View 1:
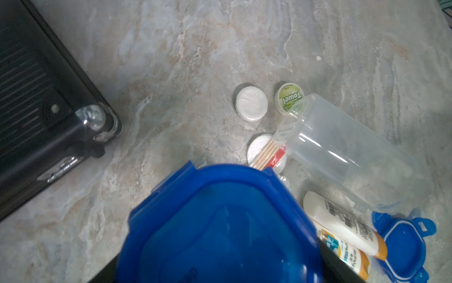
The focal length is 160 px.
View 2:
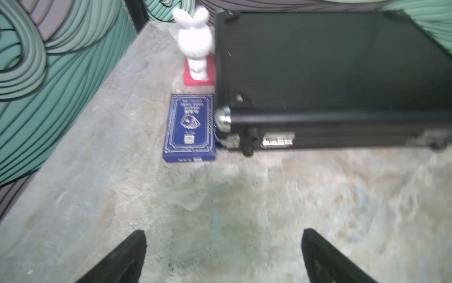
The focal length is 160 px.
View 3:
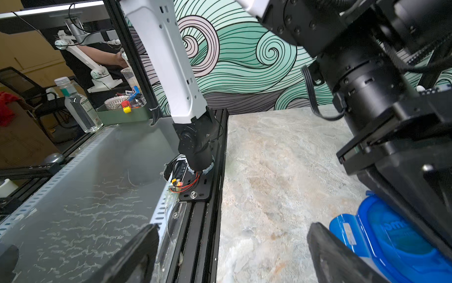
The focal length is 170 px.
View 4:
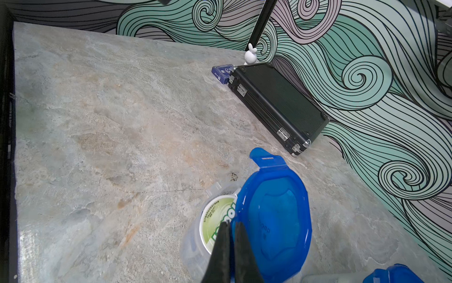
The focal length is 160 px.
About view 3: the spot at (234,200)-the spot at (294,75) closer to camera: the spot at (234,200)
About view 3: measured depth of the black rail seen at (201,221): 33.6 cm
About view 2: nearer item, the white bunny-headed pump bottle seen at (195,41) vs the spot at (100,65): the white bunny-headed pump bottle seen at (195,41)
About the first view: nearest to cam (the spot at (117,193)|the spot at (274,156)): the spot at (117,193)
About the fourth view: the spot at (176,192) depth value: 27.3 cm
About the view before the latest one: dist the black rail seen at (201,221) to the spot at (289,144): 31.1 cm
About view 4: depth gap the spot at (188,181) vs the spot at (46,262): 11.7 cm
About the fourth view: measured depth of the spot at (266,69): 55.5 cm
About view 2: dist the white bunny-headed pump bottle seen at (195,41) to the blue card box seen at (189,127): 9.7 cm
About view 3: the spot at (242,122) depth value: 60.2 cm
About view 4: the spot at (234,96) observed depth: 50.6 cm
